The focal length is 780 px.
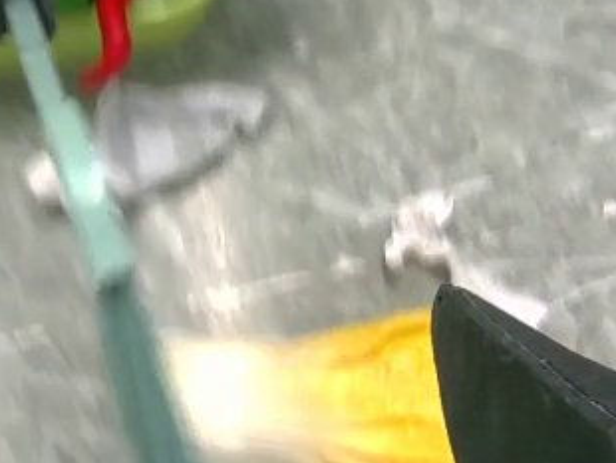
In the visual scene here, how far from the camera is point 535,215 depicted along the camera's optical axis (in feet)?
1.847

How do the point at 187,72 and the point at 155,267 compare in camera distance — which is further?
the point at 187,72

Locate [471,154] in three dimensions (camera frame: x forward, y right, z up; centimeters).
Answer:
(57.8, 11.8, 5.6)

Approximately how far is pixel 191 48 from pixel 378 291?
232mm

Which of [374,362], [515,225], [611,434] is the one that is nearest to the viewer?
[611,434]

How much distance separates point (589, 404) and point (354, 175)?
0.470 metres

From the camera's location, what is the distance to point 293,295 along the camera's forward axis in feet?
1.709

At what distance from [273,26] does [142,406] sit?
1.501 feet

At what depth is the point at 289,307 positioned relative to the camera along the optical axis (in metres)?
0.517

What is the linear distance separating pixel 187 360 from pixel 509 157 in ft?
0.943

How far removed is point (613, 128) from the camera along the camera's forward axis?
600 millimetres

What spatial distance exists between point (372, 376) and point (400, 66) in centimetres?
28.0

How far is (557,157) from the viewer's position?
0.584 meters

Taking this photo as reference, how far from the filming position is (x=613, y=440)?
0.274 ft

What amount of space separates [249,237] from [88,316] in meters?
0.120

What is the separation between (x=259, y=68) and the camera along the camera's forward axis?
0.588m

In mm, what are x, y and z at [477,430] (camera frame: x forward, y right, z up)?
(126, 26, -31)

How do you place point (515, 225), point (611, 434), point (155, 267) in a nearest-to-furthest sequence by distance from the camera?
point (611, 434), point (155, 267), point (515, 225)

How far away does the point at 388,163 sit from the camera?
0.567m

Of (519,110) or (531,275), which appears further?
(519,110)

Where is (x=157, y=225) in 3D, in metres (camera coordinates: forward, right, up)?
(0.529, -0.103, 0.004)

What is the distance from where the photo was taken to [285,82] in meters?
0.585

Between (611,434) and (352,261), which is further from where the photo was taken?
(352,261)
